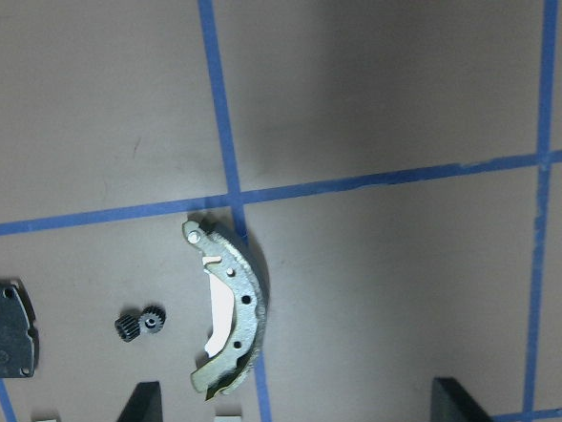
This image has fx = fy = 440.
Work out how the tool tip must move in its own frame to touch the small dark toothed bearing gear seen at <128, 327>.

Left 12.4 cm / down 4.7 cm / forward 20.8 cm

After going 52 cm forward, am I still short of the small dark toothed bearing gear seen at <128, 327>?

No

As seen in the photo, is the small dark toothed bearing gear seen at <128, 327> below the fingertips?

No

